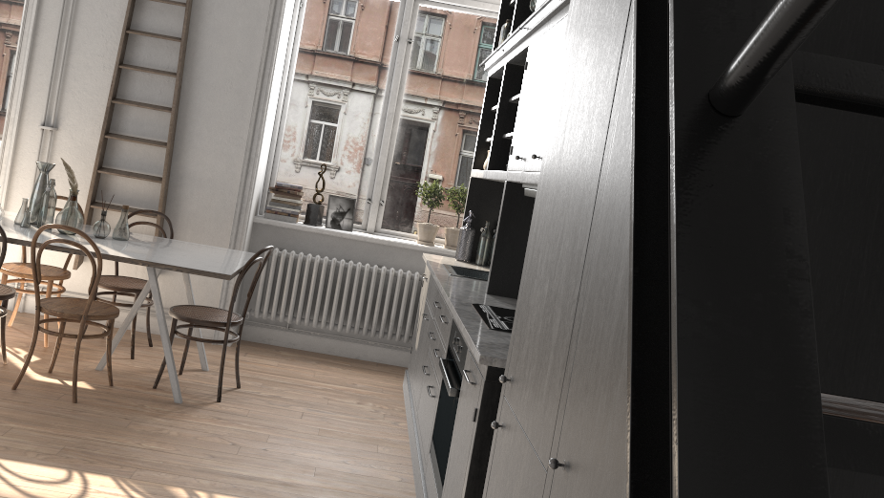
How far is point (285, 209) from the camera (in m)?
6.565
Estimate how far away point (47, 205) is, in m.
5.067
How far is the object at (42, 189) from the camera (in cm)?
521.9
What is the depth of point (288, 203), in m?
6.557
